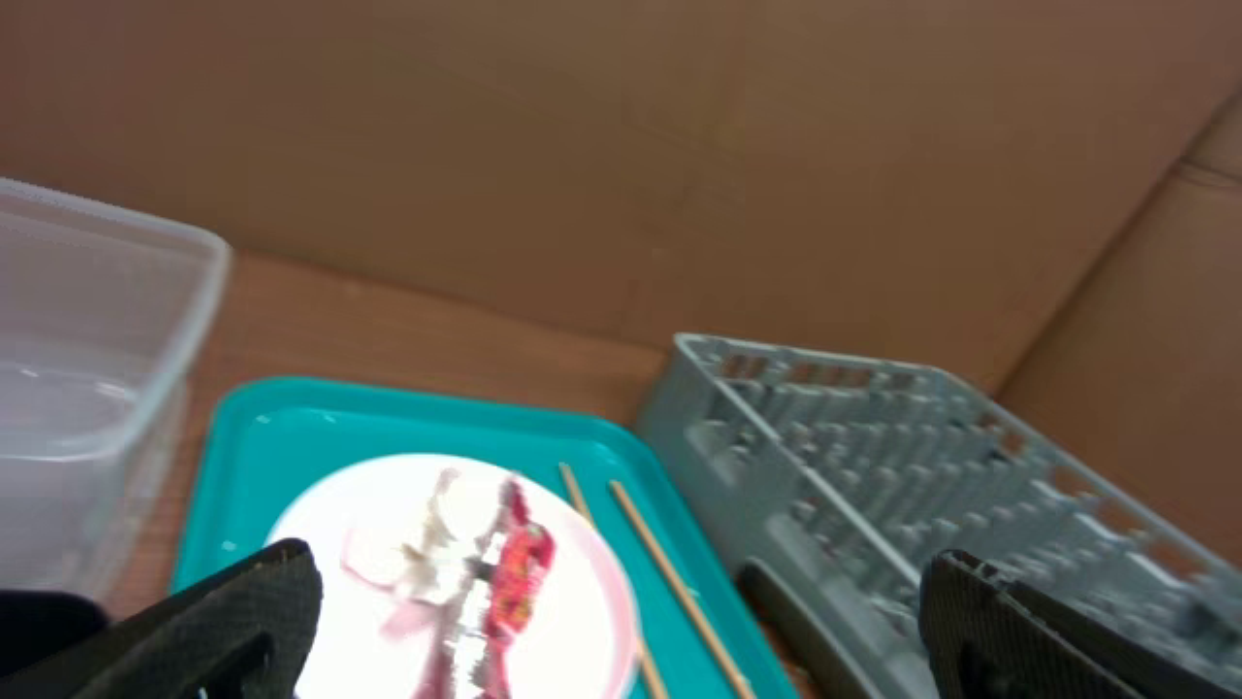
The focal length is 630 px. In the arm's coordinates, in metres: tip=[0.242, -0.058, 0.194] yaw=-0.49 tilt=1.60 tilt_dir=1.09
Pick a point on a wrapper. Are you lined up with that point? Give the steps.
Wrapper: pixel (501, 585)
Going straight down, the gripper lands: below the picture
Error right in the picture ≈ 0.011 m
Error up in the picture ≈ 0.156 m
Picture right, in the arm's axes = (cos(yaw), sin(yaw)) = (cos(-0.49), sin(-0.49)) = (0.882, -0.471)
Picture up, in the arm's axes = (-sin(yaw), cos(yaw)) = (0.471, 0.882)
Move = error right * picture right + error up * picture up = 0.011 * (0.882, -0.471) + 0.156 * (0.471, 0.882) = (0.083, 0.132) m
Target = tip + move = (0.242, -0.058) + (0.083, 0.132) = (0.325, 0.074) m
Distance to move = sqrt(0.083^2 + 0.132^2) = 0.156 m
Lined up (within 0.02 m)? 0.156 >= 0.02, so no
